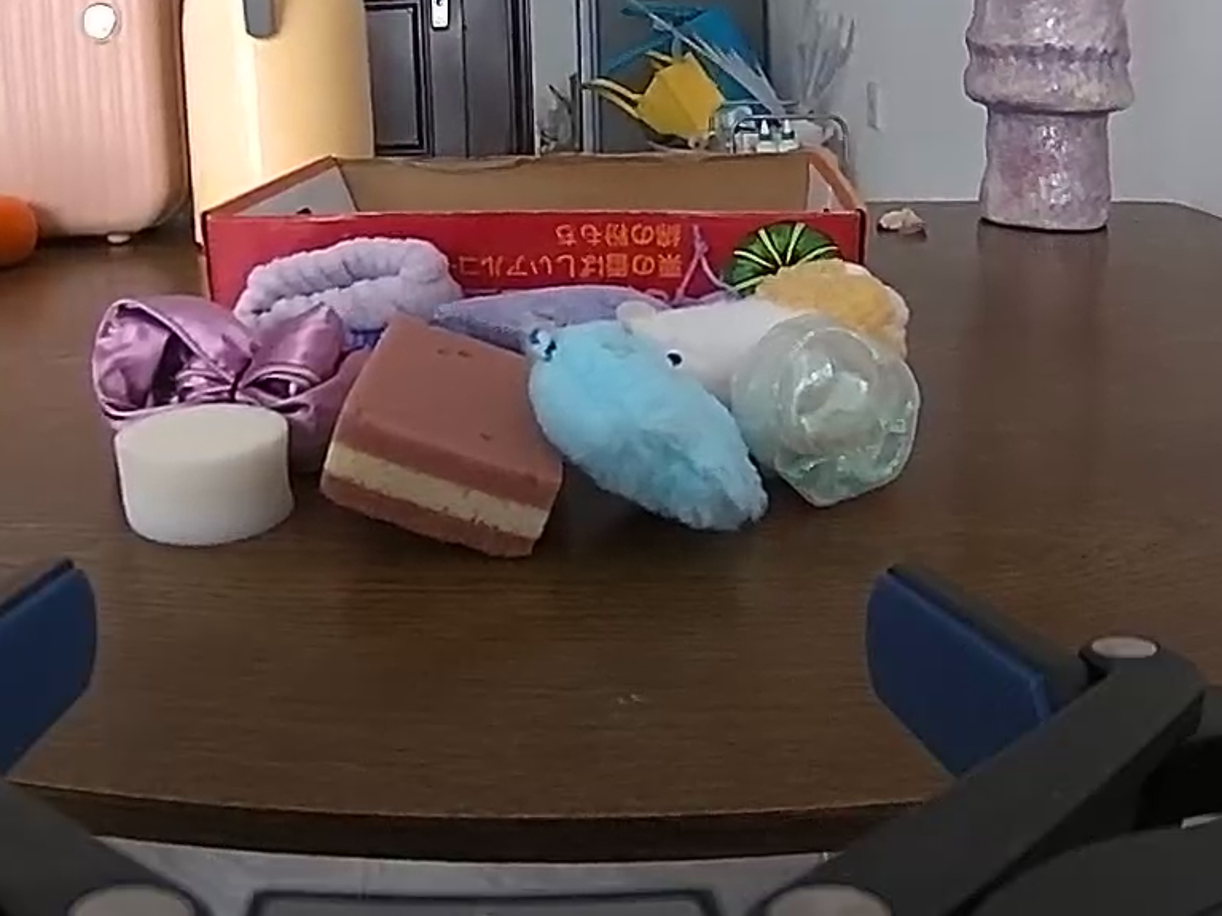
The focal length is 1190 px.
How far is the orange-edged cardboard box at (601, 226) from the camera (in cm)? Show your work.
Actual size ≈ 33.0 cm
Edges: (203, 234), (867, 222)
Size in the image = √((867 − 203)² + (234 − 222)²) = 664 px
Depth = focal length × actual size ÷ size in the image = 1190 × 33.0 ÷ 664 = 59.1 cm
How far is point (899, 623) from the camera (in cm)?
13.2
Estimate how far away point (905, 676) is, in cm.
12.9
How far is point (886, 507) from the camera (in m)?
0.386
